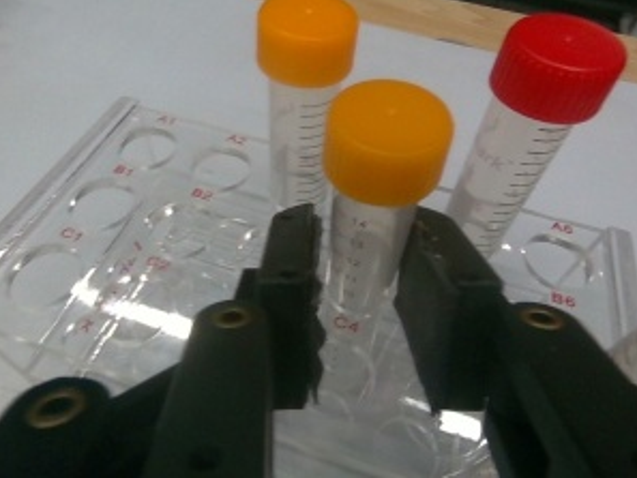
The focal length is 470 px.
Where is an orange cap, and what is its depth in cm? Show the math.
Location: (391, 118)
Edge pixels: (324, 142), (449, 142)
Size in pixels = 449 - 324 = 125 px
True size ≈ 1.6 cm
Distance from the camera = focal length × true size / size in pixels = 470 × 1.6 / 125 = 6.0 cm
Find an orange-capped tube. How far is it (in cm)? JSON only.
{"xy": [307, 22], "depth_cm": 9.0}
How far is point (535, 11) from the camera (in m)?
1.51
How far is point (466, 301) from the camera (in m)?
0.07
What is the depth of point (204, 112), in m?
0.25
